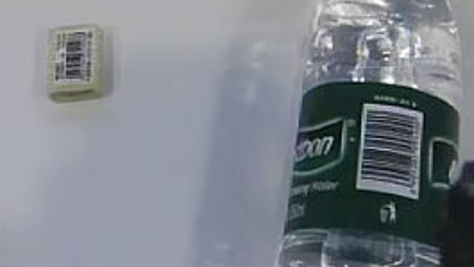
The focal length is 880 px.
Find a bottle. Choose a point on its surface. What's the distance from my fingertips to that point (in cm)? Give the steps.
Where the fingertips would meet: pixel (211, 191), depth ≈ 12.1 cm
Bottle: pixel (378, 140), depth ≈ 30.2 cm
Ahead = object depth - fingertip depth = 30.2 - 12.1 = 18.1 cm
Right of the fingertips ≈ 5.6 cm
Down from the fingertips ≈ 2.0 cm
Distance = √(ahead² + right² + down²) = √(18.1² + 5.6² + 2.0²) = 19.1 cm
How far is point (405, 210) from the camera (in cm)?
29.1
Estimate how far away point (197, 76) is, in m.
0.39
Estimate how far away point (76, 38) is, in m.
0.39
